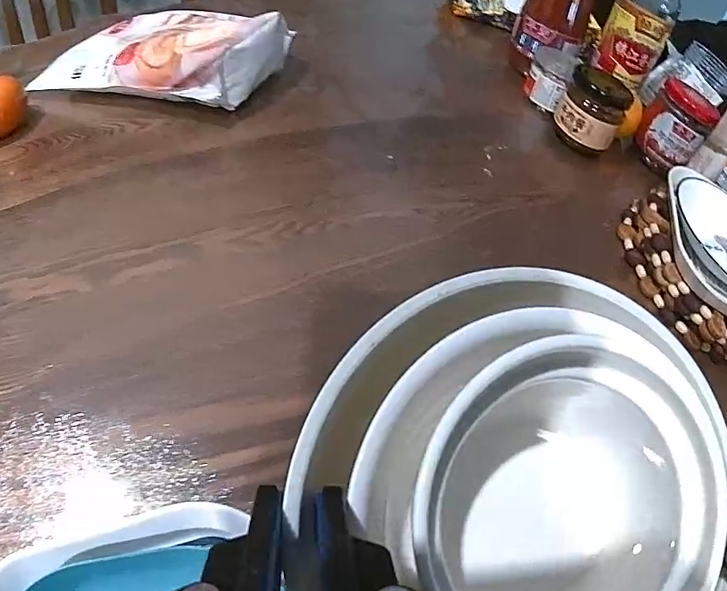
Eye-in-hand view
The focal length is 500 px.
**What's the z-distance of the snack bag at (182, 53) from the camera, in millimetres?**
328

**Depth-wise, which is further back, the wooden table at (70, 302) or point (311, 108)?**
point (311, 108)

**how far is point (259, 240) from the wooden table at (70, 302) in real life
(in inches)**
4.7

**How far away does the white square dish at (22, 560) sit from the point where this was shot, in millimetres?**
145

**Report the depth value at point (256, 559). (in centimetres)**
8.3

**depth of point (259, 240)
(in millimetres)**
296

